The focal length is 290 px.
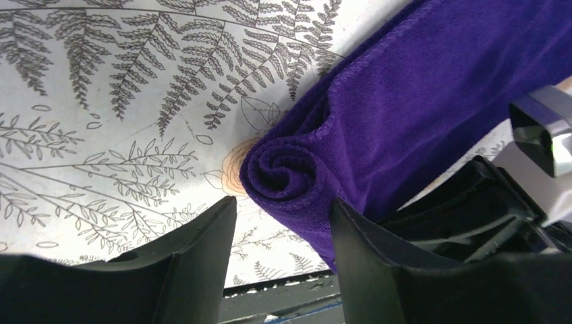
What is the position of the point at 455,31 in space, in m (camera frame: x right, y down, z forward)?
(0.097, -0.076, 0.165)

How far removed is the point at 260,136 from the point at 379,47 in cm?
7.7

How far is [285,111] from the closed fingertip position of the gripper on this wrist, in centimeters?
4.8

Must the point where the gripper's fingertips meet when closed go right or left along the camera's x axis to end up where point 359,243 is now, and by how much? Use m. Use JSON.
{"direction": "right", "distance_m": 0.024}

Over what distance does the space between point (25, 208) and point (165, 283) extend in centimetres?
10.5

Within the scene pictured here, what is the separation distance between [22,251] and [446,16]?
0.798 feet

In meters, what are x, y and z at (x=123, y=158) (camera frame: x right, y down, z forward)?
(-0.074, -0.003, 0.130)

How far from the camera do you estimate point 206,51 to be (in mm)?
120

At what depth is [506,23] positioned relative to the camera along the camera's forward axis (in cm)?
17.6

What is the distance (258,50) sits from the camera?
0.424 ft

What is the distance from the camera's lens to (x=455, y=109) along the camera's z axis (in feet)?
0.661

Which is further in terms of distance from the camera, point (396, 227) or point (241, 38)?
point (396, 227)

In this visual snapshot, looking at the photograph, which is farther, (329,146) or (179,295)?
(329,146)

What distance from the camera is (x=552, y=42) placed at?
0.655 feet

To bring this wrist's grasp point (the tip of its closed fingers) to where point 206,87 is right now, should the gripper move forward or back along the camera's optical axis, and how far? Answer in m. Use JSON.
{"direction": "back", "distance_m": 0.021}

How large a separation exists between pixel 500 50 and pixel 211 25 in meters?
0.185

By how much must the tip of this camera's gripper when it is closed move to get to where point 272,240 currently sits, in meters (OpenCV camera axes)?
(-0.009, 0.037, 0.068)

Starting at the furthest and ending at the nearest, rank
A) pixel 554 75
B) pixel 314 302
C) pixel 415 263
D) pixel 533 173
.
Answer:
pixel 314 302, pixel 554 75, pixel 533 173, pixel 415 263

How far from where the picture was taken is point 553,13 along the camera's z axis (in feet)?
0.618

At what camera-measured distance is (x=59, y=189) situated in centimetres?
12.5

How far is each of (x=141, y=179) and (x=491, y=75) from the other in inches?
8.96

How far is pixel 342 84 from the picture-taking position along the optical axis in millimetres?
149

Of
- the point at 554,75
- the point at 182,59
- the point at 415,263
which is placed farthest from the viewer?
the point at 554,75

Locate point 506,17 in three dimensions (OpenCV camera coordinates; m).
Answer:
(0.133, -0.089, 0.173)

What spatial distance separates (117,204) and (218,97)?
7.3 centimetres

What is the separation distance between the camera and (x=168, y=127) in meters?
0.131

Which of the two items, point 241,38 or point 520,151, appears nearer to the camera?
point 241,38
